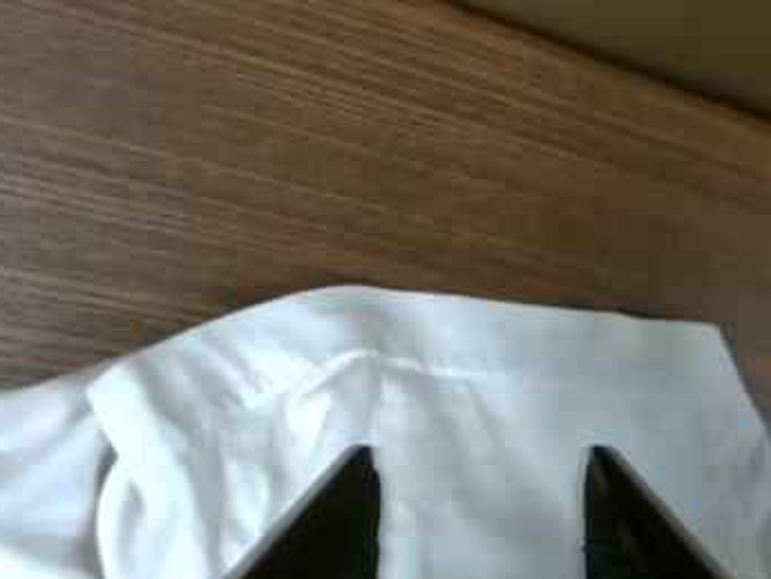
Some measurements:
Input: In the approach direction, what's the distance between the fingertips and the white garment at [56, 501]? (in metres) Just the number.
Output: 0.040
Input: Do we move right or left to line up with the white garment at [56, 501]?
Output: left
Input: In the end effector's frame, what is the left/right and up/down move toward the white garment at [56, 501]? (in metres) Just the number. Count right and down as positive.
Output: [-0.091, 0.048]
